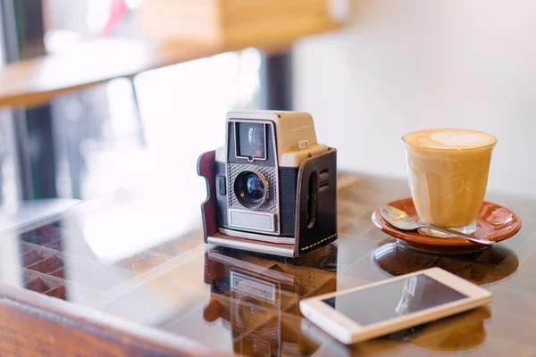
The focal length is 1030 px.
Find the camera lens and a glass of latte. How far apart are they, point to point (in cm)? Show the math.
Camera lens: at (250, 188), depth ≈ 91.7 cm
Glass of latte: at (448, 176), depth ≈ 90.4 cm
Gap in the image plane ≈ 17.5 cm
Depth gap = 91.7 - 90.4 = 1.3 cm
Total distance = sqrt(gap in the image plane^2 + depth gap^2) = sqrt(17.5^2 + 1.3^2) = 17.5 cm
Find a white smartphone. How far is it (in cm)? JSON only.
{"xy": [392, 305], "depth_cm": 78.8}
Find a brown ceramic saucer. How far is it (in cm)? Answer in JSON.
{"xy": [486, 229], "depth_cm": 94.2}
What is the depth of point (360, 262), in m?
0.895
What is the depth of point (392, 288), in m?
0.816
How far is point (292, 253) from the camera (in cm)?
88.9
